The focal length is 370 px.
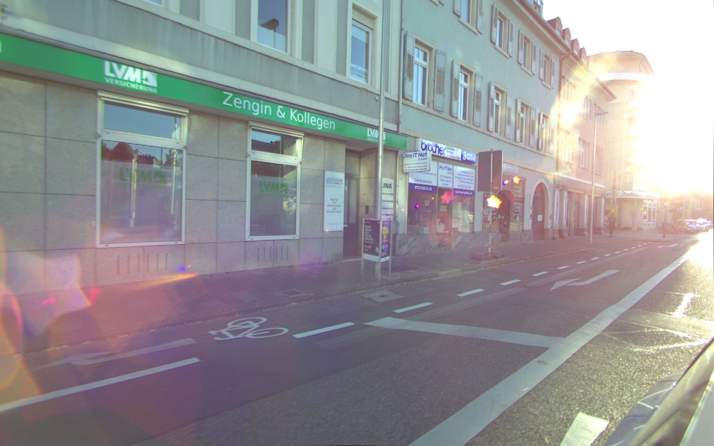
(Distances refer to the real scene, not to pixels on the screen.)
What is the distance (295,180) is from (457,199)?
8788 millimetres

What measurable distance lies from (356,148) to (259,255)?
471 centimetres

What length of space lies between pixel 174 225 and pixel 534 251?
12.9 m

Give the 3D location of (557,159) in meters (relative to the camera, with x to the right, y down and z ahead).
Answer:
(12.40, -3.43, 22.28)

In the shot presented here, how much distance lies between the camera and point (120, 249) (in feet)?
21.7

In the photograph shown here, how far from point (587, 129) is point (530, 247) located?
15.7 m

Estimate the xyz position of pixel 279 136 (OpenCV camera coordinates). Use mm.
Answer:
(-1944, -2125, 9895)

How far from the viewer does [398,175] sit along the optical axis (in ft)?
38.6

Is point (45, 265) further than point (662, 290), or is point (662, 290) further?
point (662, 290)

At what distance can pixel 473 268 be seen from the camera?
10170 mm

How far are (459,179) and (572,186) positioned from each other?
44.8ft

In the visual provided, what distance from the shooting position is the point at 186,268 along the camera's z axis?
7412mm

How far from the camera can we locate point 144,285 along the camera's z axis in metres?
6.55

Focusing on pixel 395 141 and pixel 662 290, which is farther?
pixel 395 141

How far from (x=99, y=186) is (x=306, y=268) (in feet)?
14.3

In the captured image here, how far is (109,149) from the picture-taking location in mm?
12767

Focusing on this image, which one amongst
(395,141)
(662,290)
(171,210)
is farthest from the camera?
(395,141)

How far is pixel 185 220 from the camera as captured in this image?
7368mm

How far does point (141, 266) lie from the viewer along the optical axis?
6.83 meters

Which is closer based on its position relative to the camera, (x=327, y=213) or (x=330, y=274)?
(x=330, y=274)

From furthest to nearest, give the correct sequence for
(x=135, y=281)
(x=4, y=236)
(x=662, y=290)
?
(x=662, y=290), (x=135, y=281), (x=4, y=236)

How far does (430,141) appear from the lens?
42.3ft

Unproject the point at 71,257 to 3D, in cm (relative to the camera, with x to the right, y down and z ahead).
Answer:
(-464, 62, 610)
